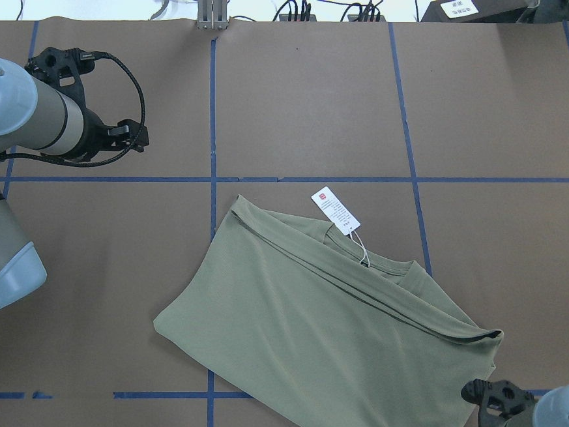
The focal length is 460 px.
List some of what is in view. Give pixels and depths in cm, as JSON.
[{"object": "aluminium frame post", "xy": [212, 14], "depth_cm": 99.4}]
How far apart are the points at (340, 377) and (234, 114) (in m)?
0.553
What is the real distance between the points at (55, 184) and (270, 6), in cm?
73.9
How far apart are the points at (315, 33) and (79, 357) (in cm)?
84.4
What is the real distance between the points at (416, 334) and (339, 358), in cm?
14.1
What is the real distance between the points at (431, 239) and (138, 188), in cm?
56.9
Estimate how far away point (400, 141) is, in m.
0.935
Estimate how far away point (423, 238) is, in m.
0.858
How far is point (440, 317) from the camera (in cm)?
79.3
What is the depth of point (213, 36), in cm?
102.0
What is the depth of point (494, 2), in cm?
113.3
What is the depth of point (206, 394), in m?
0.760
